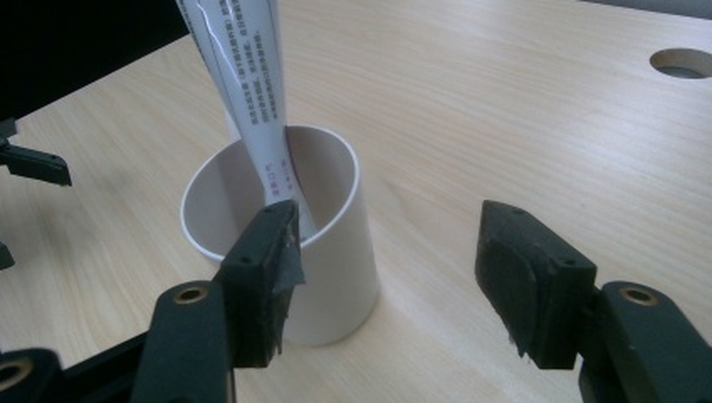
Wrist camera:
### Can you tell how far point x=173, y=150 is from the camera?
34.6 cm

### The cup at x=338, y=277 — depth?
16.3 cm

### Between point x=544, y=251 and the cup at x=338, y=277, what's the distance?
10.4 cm

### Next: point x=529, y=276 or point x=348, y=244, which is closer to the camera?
point x=529, y=276

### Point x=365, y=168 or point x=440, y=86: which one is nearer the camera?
point x=365, y=168

